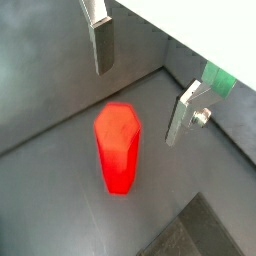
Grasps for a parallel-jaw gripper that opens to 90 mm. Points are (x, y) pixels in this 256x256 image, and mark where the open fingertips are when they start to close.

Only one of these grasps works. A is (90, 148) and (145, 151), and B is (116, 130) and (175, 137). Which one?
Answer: A

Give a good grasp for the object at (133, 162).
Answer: [[88, 146], [147, 143]]

